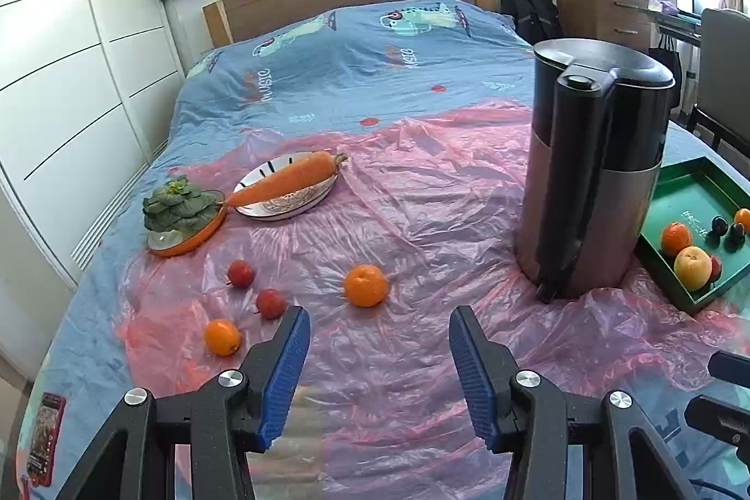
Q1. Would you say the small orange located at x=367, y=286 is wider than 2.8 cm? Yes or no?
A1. yes

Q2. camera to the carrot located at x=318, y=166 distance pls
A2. 53.2 cm

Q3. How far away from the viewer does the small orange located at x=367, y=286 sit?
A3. 34.0 cm

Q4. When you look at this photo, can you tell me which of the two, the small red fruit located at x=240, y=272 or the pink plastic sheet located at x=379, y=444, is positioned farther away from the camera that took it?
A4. the small red fruit

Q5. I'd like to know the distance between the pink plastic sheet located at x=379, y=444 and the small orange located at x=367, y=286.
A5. 15.9 cm

